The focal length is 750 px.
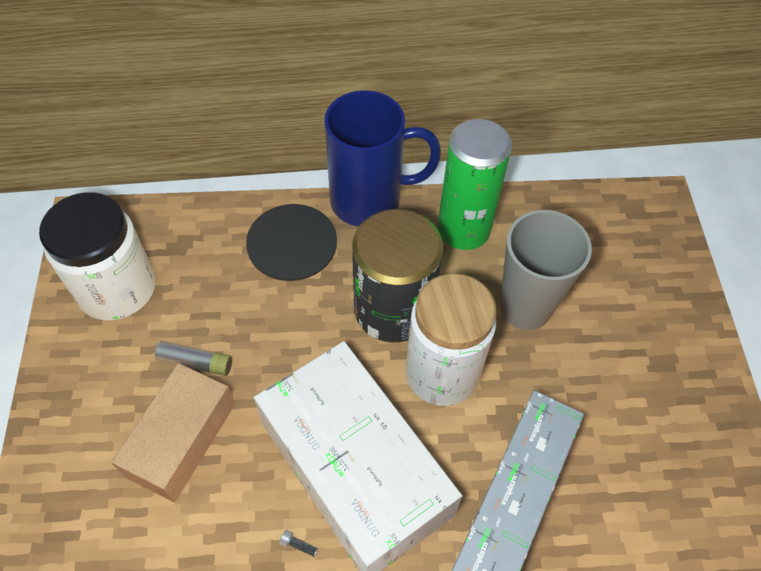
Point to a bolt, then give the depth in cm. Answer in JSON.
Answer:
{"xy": [297, 543], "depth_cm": 58.1}

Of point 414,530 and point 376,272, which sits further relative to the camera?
point 376,272

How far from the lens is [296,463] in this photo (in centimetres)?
56.7

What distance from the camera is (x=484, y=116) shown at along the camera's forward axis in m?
1.680

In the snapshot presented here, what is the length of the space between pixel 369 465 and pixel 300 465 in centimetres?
5.1

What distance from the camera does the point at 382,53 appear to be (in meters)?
1.777

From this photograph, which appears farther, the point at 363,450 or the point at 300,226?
the point at 300,226

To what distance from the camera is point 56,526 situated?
23.38 inches

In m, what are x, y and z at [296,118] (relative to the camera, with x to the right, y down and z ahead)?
(-0.186, -0.371, 1.666)

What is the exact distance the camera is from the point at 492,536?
0.558 metres

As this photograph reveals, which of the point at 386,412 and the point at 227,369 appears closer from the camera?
the point at 386,412

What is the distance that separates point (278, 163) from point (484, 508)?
1154 mm

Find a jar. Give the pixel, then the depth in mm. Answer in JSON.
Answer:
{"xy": [449, 338], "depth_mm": 548}

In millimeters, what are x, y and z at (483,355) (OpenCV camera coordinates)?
(81, 55, 586)

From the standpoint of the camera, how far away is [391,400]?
2.146ft

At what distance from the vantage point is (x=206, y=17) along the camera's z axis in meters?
1.831

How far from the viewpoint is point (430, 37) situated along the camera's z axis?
1.808m

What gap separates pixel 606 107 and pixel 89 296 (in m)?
1.366

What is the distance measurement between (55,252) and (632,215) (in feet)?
1.783
